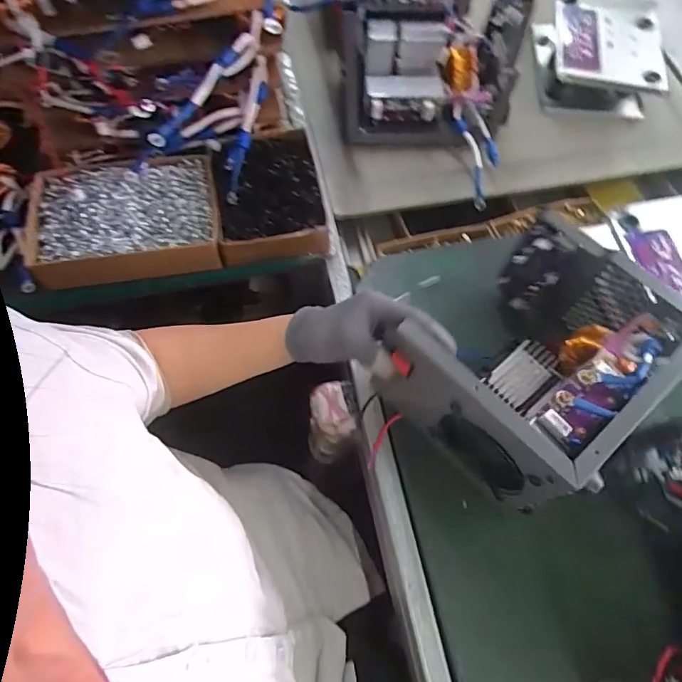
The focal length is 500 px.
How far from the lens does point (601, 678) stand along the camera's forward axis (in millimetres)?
439

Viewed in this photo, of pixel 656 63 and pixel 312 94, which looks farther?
pixel 312 94

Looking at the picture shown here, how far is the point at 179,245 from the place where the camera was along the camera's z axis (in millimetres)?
580

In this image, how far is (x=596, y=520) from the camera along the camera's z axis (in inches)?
18.94

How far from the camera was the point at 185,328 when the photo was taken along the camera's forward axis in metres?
0.51

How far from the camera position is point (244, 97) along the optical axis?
62.2 centimetres

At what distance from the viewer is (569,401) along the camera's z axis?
0.40 meters

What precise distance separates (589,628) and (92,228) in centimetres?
66.2

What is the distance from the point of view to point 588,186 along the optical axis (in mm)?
705

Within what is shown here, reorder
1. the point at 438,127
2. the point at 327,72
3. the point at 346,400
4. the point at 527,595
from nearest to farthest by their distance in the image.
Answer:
the point at 527,595 < the point at 346,400 < the point at 438,127 < the point at 327,72

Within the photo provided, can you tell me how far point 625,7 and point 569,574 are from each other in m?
0.80

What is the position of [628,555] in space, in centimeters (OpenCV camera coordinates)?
(27.0, 20.1, 47.0)

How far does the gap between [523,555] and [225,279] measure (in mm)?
459

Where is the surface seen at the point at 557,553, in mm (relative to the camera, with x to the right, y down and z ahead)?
(208, 204, 480)

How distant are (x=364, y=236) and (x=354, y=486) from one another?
1.177 ft

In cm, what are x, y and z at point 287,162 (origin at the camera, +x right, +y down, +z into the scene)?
(-6.9, -22.9, 64.1)

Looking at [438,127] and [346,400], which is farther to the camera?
[438,127]

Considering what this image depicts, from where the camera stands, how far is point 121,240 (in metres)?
0.58

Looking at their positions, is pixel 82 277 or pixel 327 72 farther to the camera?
pixel 327 72

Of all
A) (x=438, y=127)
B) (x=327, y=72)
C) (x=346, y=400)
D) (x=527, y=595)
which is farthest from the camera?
(x=327, y=72)

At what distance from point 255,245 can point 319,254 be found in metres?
0.08

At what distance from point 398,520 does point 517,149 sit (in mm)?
533

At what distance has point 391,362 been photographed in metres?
0.43
